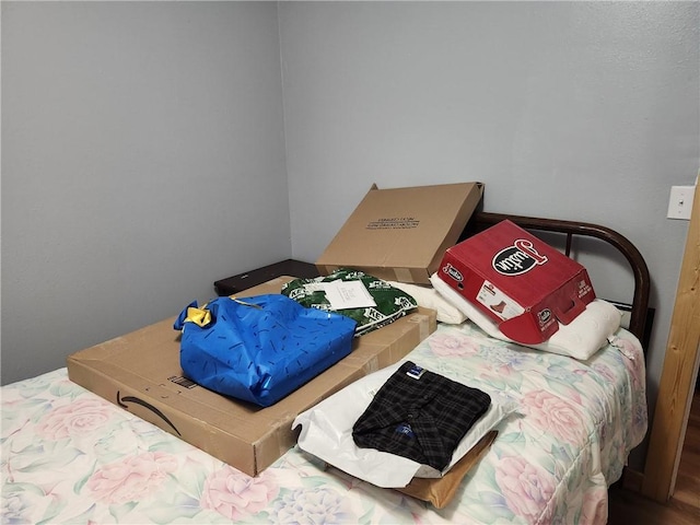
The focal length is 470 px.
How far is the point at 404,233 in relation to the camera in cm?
179

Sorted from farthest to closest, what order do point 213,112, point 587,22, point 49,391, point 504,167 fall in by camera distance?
point 213,112
point 504,167
point 587,22
point 49,391

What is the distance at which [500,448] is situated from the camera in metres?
0.98

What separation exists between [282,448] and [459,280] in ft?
2.57

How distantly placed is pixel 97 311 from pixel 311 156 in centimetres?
121

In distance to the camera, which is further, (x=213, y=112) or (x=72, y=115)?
(x=213, y=112)

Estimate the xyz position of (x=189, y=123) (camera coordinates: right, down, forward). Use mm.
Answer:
(-692, -602, 2031)

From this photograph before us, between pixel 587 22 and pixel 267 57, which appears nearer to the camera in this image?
pixel 587 22

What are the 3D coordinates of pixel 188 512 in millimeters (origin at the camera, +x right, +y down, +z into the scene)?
(-294, 455, 857)

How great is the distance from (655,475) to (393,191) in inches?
56.7

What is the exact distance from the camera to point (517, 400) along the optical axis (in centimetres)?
115

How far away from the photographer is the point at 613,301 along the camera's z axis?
1.66m

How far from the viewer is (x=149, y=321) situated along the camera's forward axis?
202 cm

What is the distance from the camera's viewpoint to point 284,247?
102 inches

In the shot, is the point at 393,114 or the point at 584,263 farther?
the point at 393,114

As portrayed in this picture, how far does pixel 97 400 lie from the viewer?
1226 millimetres

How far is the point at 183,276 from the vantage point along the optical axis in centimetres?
212

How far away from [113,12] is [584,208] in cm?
184

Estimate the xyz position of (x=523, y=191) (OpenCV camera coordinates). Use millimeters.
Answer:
(651, -265, 1768)

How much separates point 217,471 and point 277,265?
5.32 ft

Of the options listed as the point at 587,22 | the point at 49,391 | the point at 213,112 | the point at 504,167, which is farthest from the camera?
the point at 213,112

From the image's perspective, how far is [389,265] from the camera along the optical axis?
1.71 m

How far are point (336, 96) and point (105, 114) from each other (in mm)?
996
